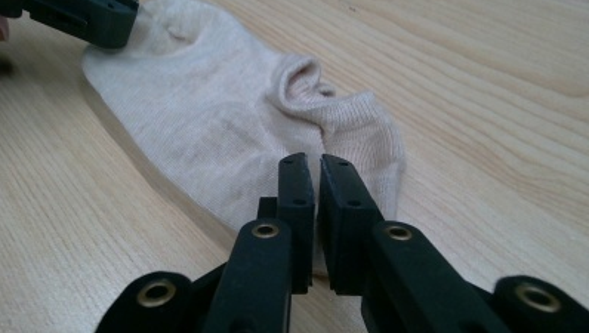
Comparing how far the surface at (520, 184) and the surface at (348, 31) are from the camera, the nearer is the surface at (520, 184).
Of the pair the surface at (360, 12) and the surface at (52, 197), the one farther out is the surface at (360, 12).
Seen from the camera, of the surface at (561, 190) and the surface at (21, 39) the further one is the surface at (21, 39).
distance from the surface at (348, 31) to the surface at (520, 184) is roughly 122 mm
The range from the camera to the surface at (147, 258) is 117 mm.
